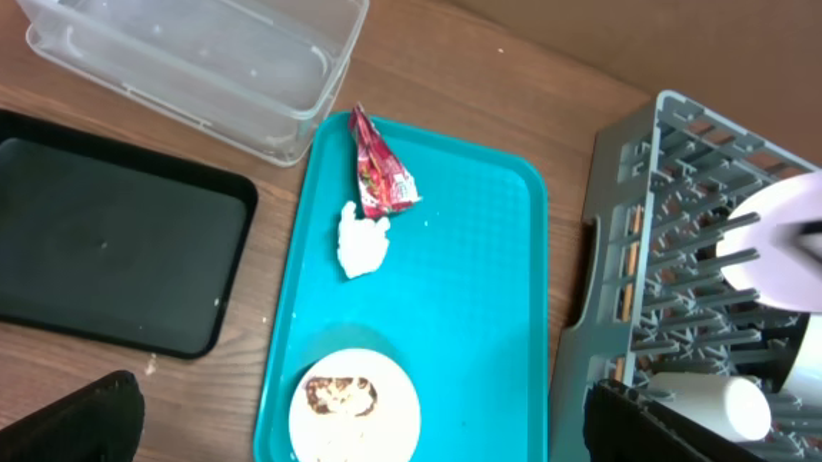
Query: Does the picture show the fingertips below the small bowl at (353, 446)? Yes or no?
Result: No.
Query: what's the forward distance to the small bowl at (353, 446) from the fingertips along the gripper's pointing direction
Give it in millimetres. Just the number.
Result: 230
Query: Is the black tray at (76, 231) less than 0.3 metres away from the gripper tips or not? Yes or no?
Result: No.
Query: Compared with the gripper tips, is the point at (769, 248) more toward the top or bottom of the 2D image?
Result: Top.
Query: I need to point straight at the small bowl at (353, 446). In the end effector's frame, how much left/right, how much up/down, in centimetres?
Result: left by 1.1; down by 29.8
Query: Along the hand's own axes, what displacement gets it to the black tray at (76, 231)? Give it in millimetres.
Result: left by 280; down by 122; forward by 330
